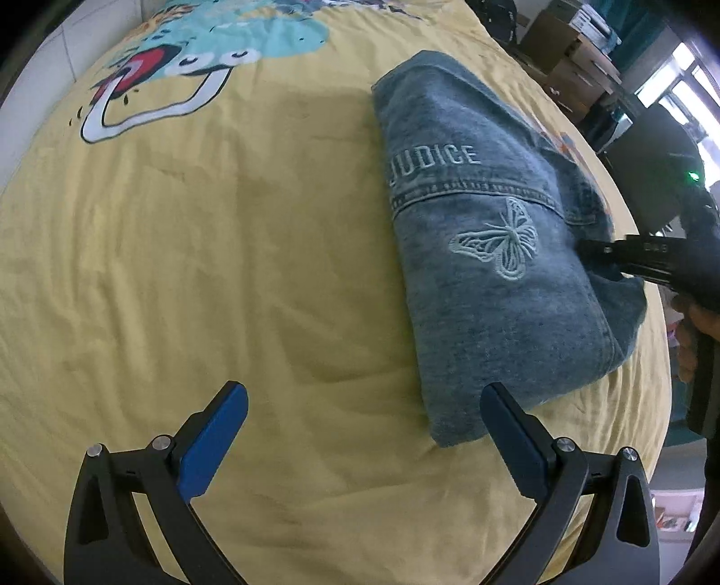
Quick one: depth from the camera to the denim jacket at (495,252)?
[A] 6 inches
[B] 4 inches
[A] 6 inches
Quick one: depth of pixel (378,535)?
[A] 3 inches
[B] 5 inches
[B] 5 inches
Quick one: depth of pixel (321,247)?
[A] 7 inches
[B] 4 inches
[A] 7 inches
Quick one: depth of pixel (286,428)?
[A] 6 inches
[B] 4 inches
[A] 6 inches
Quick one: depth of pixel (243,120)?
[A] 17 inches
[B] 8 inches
[B] 8 inches
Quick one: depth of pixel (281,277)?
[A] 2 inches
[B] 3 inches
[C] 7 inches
[C] 7 inches
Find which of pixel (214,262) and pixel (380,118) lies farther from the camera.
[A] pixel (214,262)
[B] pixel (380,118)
[B] pixel (380,118)
